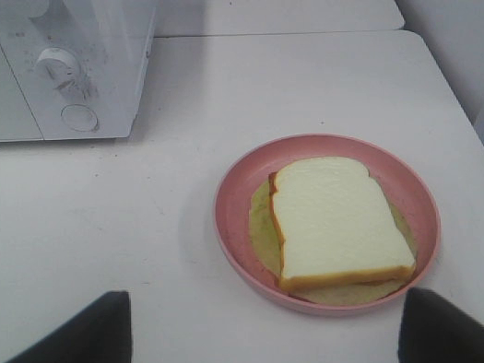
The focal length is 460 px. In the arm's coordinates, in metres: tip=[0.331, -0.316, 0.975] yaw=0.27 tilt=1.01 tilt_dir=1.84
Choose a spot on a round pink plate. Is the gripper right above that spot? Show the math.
Round pink plate: pixel (238, 199)
Going straight down, the gripper lands: below the image
Error right in the image ≈ -0.021 m
Error up in the image ≈ 0.229 m
Image right, in the arm's axes = (cos(yaw), sin(yaw)) = (cos(0.27), sin(0.27)) = (0.964, 0.267)
Image up, in the arm's axes = (-sin(yaw), cos(yaw)) = (-0.267, 0.964)
Move = error right · image right + error up · image up = -0.021 · (0.964, 0.267) + 0.229 · (-0.267, 0.964) = (-0.081, 0.215) m
Target = tip + move = (0.331, -0.316) + (-0.081, 0.215) = (0.250, -0.101) m
Length of the move = √((-0.081)² + 0.215²) = 0.230 m
Lined up (within 0.02 m)? 0.230 ≥ 0.02, so no
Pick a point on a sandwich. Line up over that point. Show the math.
Sandwich: pixel (340, 223)
Going straight down, the gripper lands: below the image
Error right in the image ≈ 0.069 m
Error up in the image ≈ 0.173 m
Image right, in the arm's axes = (cos(yaw), sin(yaw)) = (cos(0.27), sin(0.27)) = (0.964, 0.267)
Image up, in the arm's axes = (-sin(yaw), cos(yaw)) = (-0.267, 0.964)
Move = error right · image right + error up · image up = 0.069 · (0.964, 0.267) + 0.173 · (-0.267, 0.964) = (0.020, 0.185) m
Target = tip + move = (0.331, -0.316) + (0.020, 0.185) = (0.351, -0.131) m
Length of the move = √(0.020² + 0.185²) = 0.186 m
Lined up before the move (within 0.02 m)? 0.186 ≥ 0.02, so no
